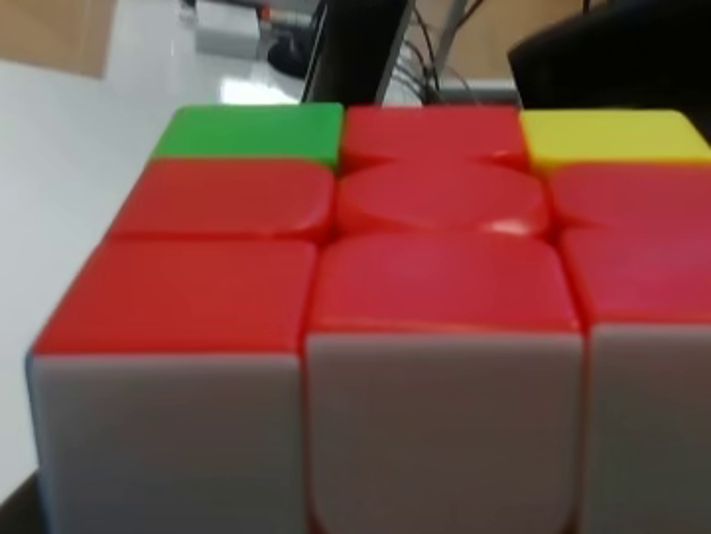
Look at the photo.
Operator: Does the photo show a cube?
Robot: yep
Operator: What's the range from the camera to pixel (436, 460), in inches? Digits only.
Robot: 3.0
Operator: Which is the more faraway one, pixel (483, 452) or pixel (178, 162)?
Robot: pixel (178, 162)
